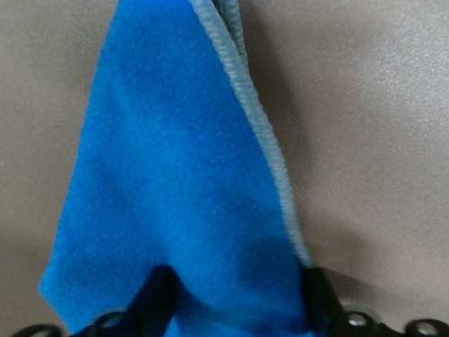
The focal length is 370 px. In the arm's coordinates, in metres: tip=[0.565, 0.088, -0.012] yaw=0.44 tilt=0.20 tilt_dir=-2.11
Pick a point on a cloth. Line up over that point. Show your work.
Cloth: pixel (176, 155)
Where the gripper would land: (239, 280)
Offset right in the picture: about -0.015 m
Offset up in the picture: about 0.065 m
Picture right, in the arm's axes = (cos(yaw), sin(yaw)) = (cos(0.44), sin(0.44)) = (0.905, 0.426)
Picture up, in the arm's axes = (-sin(yaw), cos(yaw)) = (-0.426, 0.905)
Move = offset right * picture right + offset up * picture up = -0.015 * (0.905, 0.426) + 0.065 * (-0.426, 0.905) = (-0.041, 0.052) m
Target = tip + move = (0.565, 0.088) + (-0.041, 0.052) = (0.524, 0.140) m
Distance to move = sqrt((-0.041)^2 + 0.052^2) = 0.066 m
Lined up to begin with (within 0.02 m)? 0.066 >= 0.02, so no
